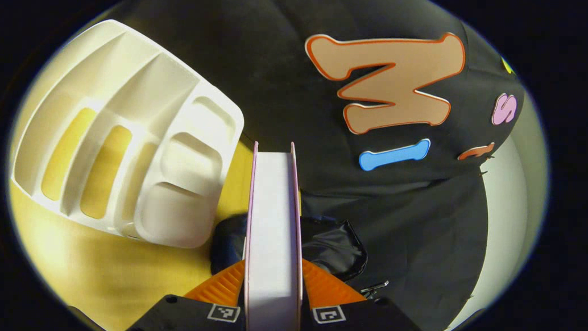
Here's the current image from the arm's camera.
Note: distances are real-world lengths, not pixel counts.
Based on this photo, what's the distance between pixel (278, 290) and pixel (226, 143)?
about 21.2 cm

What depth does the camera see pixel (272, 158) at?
about 15.7 cm

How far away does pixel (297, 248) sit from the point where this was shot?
about 10.8 cm

